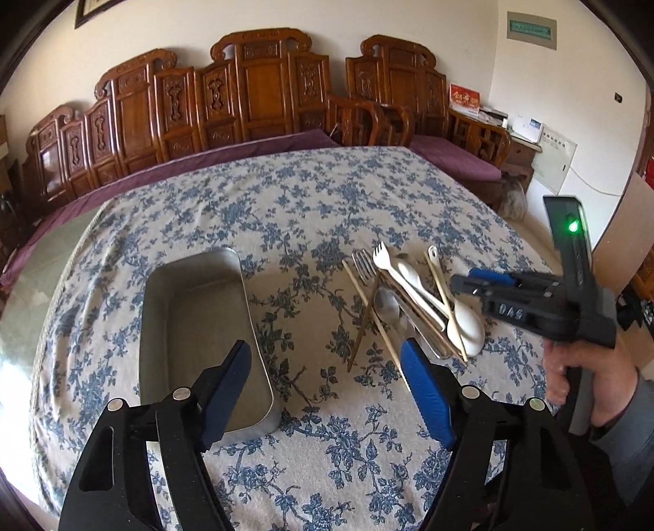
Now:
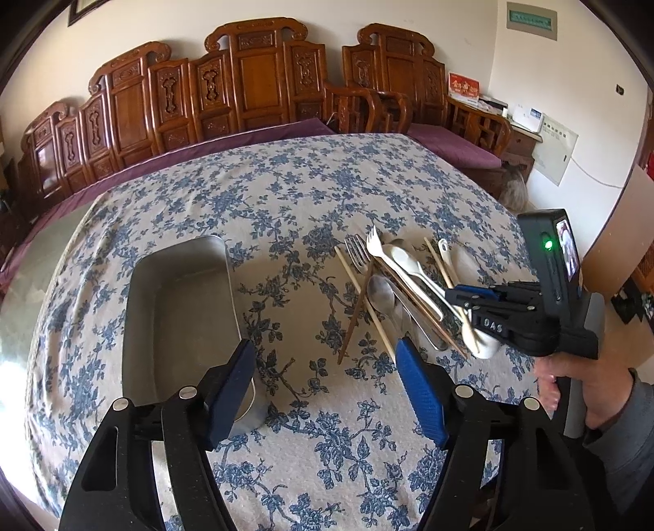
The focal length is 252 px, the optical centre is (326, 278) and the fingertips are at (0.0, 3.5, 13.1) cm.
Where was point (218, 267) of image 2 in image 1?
[229, 278]
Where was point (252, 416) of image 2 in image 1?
[267, 421]
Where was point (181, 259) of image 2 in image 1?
[193, 270]
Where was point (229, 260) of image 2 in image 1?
[243, 273]
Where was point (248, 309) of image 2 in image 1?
[260, 319]
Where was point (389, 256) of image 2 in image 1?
[396, 269]
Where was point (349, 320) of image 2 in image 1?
[357, 330]
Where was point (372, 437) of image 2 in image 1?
[379, 440]
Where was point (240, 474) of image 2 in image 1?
[254, 476]
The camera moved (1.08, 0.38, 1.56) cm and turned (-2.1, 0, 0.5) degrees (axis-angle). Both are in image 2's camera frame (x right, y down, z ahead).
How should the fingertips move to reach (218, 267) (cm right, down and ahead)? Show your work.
In image 1: (229, 278)
Lens distortion: too large to triangulate
Depth by eye: about 29.6 cm
Right of the camera: about -13.7 cm
Down from the camera: about -1.3 cm
From the fingertips = (right, down, depth) - fingertips = (-13.7, -1.3, 29.6) - (0.0, 3.5, 13.1) = (-13.7, -4.8, 16.5) cm
Between the fingers? no
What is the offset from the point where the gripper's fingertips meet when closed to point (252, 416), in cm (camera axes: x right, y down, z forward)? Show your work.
In image 1: (267, 421)
Lens distortion: too large to triangulate
Depth by eye: about 15.9 cm
Right of the camera: about -5.5 cm
Down from the camera: about 10.1 cm
From the fingertips = (right, down, depth) - fingertips = (-5.5, 10.1, 15.9) - (0.0, 3.5, 13.1) = (-5.5, 6.6, 2.8) cm
Between the fingers? no
